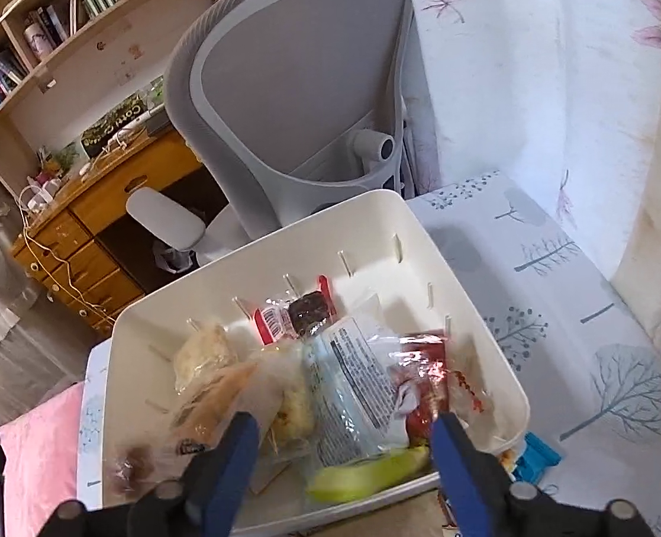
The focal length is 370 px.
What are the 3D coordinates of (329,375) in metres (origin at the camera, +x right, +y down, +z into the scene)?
(-0.001, 0.081, 0.267)

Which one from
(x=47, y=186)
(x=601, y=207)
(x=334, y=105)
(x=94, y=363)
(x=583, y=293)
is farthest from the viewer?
(x=47, y=186)

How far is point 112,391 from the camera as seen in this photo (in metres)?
0.278

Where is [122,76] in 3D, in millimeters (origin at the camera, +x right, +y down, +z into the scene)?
(-831, -808, 1141)

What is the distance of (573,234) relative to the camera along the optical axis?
1.047ft

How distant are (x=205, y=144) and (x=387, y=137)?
10.64 inches

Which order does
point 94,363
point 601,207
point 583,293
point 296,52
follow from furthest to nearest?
point 94,363 > point 296,52 > point 583,293 > point 601,207

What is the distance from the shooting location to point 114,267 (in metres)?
1.122

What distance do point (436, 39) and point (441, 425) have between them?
1.263 feet

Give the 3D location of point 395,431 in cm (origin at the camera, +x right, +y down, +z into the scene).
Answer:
(4.0, 10.1, 20.7)

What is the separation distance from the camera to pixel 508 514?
0.061 meters

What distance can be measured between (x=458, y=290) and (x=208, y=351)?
0.229 metres

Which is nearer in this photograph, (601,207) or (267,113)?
(601,207)

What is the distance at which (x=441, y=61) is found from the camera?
0.351 metres

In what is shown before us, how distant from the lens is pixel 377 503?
0.175 meters

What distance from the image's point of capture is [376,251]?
368 mm

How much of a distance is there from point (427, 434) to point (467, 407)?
1.37 inches

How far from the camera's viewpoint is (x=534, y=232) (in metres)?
0.347

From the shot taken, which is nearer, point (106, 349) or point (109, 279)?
point (106, 349)

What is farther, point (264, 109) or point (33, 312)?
point (33, 312)

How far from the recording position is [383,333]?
0.266m

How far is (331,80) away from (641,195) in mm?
438

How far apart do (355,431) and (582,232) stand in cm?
29.2
